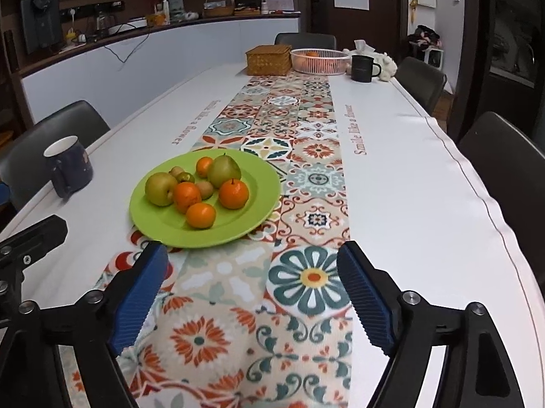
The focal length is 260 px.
estimated width of the orange @ x=200, y=215 ... 4 cm
sensor-to-wicker box distance ... 95 cm
the orange @ x=200, y=215 to the wicker box @ x=264, y=60 dist ... 81 cm
